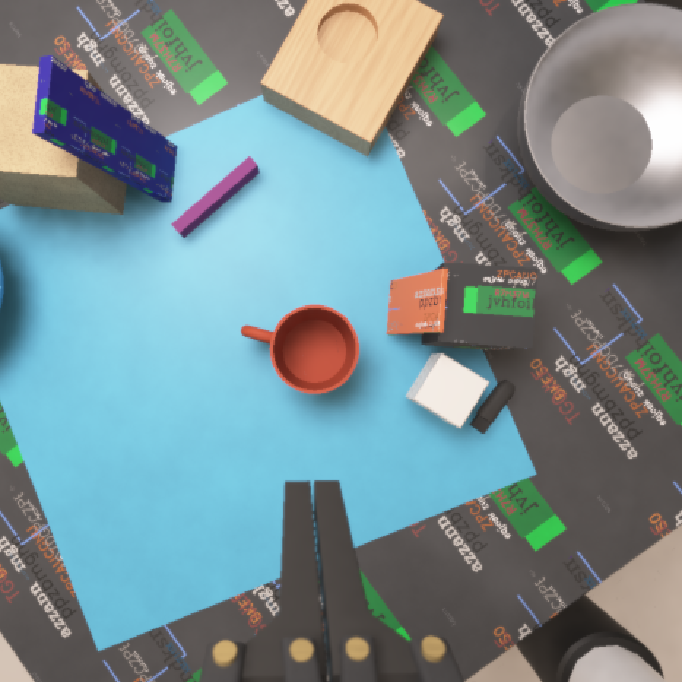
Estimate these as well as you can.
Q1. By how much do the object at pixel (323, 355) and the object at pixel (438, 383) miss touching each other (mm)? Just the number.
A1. 56

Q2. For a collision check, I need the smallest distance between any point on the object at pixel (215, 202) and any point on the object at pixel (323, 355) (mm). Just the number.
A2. 104

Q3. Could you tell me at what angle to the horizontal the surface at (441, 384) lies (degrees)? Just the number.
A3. 0

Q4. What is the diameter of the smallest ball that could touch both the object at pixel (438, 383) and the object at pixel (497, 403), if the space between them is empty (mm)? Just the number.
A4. 14

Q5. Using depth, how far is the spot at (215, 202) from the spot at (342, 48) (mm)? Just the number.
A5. 175

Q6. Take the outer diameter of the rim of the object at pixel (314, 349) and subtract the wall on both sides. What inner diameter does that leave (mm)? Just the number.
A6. 66

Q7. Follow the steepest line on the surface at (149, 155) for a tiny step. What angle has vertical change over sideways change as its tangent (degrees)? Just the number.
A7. 71

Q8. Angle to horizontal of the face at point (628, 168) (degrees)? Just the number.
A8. 0

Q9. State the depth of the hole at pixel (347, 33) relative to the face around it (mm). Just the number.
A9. 11

